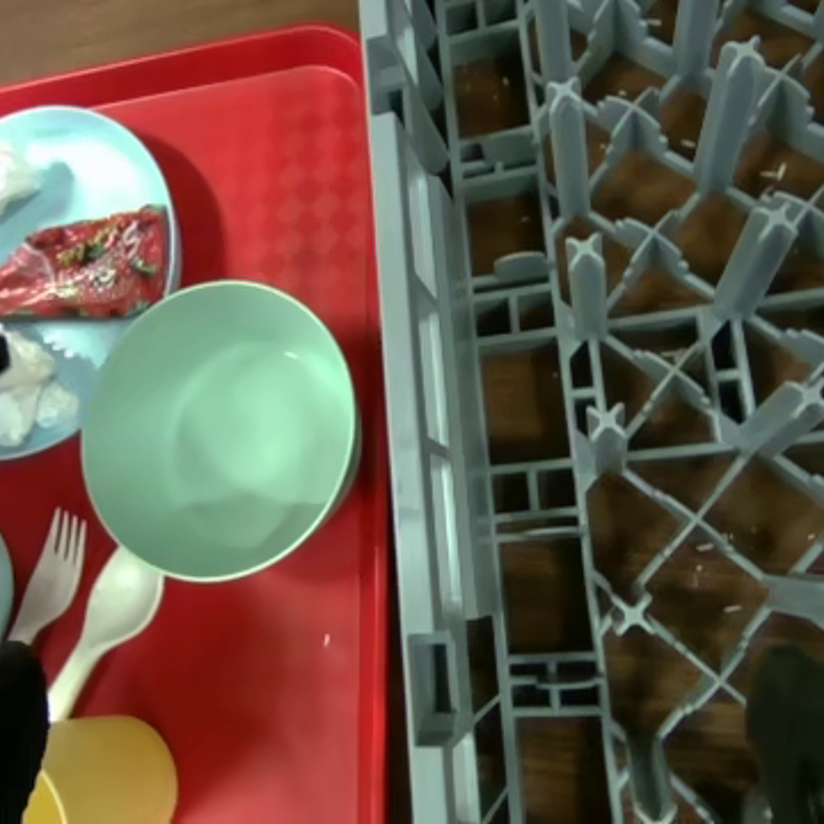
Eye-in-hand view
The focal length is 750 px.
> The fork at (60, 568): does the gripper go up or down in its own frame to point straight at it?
Down.
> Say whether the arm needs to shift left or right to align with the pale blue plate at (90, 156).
Left.
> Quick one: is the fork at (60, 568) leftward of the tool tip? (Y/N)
Y.
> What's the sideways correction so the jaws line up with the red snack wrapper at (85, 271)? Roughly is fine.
Left 16 centimeters.
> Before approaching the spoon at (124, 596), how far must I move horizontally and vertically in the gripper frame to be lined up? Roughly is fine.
Left 12 centimeters / down 14 centimeters.
